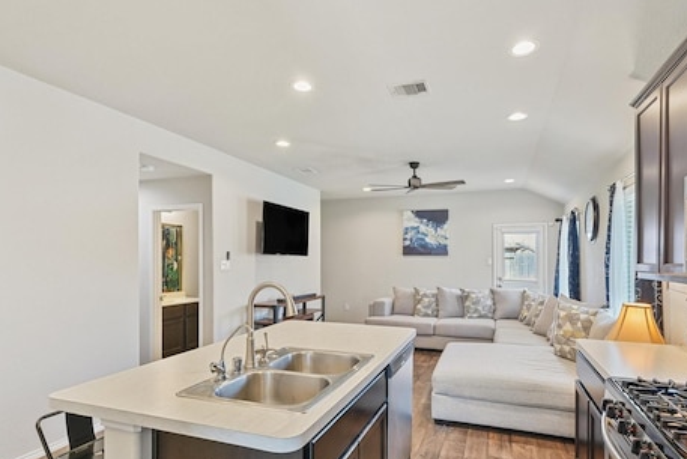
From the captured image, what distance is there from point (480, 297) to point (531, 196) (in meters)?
2.18

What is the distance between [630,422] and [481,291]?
17.4ft

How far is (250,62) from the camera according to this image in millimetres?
2595

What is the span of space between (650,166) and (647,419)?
4.76 ft

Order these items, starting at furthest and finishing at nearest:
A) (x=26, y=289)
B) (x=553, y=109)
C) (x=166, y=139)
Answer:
1. (x=166, y=139)
2. (x=553, y=109)
3. (x=26, y=289)

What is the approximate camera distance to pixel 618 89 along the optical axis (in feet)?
8.39

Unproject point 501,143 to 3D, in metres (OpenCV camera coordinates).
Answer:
(1.71, -0.91, 4.29)

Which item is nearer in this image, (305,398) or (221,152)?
(305,398)

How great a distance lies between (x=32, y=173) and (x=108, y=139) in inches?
26.9

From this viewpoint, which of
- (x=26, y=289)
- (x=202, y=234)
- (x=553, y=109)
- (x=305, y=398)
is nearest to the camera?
(x=305, y=398)

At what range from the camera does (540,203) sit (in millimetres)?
6876

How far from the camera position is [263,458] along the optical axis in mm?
1139

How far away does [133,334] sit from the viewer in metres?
3.41

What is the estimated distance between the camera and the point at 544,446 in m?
2.75

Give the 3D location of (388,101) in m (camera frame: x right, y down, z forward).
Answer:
(0.36, -0.99, 3.18)

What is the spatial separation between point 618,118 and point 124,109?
3843 millimetres

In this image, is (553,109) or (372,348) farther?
(553,109)

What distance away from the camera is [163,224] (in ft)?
18.6

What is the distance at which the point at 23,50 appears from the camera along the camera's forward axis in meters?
2.51

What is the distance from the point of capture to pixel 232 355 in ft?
6.49

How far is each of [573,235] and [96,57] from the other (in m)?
5.65

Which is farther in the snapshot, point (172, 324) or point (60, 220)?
point (172, 324)

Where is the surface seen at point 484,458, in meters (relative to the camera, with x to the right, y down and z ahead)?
(0.99, 1.60, 2.61)
